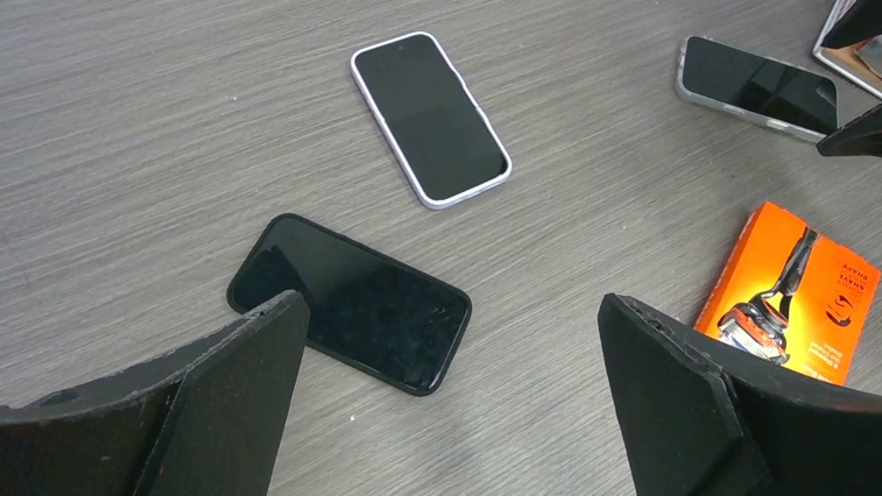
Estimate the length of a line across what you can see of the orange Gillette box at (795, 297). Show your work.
Actual size ≈ 10.4 cm
Edge pixels: (727, 263), (861, 330)
Apparent size = √((861 - 727)² + (330 - 263)²) = 150 px
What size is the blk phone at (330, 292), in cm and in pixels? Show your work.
Actual size ≈ 15.2 cm
Edge pixels: (249, 254), (455, 351)
Apparent size = √((455 - 249)² + (351 - 254)²) = 228 px
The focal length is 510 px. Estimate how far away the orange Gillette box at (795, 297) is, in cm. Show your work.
Distance = focal length · actual size / apparent size = 510 · 10.4 / 150 = 35.4 cm
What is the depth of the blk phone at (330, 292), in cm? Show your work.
Distance = focal length · actual size / apparent size = 510 · 15.2 / 228 = 34.0 cm
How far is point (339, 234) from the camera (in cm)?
35.0
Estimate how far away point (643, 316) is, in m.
0.120
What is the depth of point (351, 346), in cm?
32.3
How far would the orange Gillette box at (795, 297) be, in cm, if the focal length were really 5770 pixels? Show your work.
Distance = focal length · actual size / apparent size = 5770 · 10.4 / 150 = 400.1 cm
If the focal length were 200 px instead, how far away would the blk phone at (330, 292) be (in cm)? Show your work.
Distance = focal length · actual size / apparent size = 200 · 15.2 / 228 = 13.3 cm
